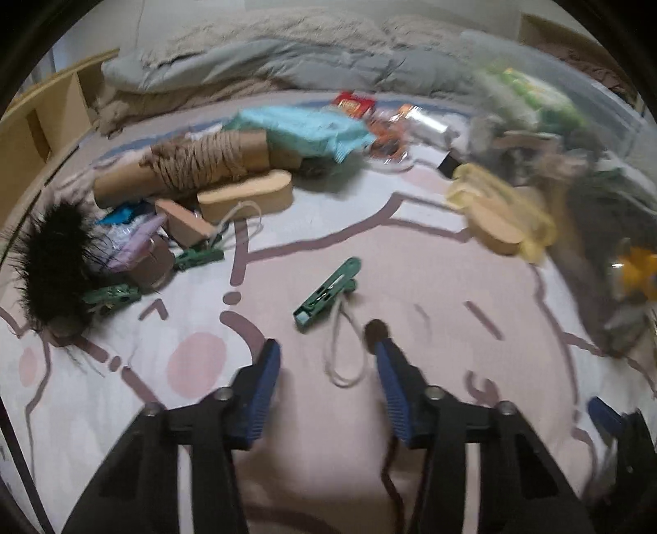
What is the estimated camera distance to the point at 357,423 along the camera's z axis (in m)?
0.121

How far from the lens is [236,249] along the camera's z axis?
19.1cm

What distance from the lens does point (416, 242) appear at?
0.196 meters

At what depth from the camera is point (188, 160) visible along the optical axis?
0.176 meters

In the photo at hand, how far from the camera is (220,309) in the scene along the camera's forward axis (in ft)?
0.529

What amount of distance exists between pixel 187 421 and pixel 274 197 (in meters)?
0.180

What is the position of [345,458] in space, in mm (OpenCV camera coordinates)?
(10, 93, 109)

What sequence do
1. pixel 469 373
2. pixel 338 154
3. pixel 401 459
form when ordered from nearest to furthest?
pixel 401 459 → pixel 469 373 → pixel 338 154

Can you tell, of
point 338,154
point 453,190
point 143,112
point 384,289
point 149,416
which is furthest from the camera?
point 143,112

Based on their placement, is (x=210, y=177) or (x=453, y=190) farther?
(x=453, y=190)

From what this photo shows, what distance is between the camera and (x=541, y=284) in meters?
0.174

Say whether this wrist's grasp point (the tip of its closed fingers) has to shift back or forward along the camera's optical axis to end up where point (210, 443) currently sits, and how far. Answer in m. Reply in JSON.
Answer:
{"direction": "back", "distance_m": 0.075}

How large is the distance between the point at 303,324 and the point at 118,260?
0.540 feet

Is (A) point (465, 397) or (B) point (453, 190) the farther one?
(B) point (453, 190)

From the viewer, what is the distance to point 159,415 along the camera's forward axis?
0.208ft

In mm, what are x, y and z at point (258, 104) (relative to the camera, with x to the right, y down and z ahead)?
(-142, -367, 413)

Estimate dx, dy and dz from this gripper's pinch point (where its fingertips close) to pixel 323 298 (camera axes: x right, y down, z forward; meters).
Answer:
(-0.002, -0.025, 0.020)

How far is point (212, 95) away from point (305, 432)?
690 millimetres

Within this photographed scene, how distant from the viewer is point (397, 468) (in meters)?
0.105

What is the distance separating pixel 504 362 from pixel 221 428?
0.170 metres

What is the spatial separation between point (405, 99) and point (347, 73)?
6.07 inches

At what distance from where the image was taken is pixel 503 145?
218mm

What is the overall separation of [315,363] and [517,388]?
0.456 ft

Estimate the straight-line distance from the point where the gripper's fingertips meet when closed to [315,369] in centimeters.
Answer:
1.9

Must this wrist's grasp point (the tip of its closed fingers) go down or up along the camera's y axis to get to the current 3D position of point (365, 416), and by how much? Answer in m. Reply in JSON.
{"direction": "down", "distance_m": 0.038}

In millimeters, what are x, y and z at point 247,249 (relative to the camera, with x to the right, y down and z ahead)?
(-63, -25, 191)
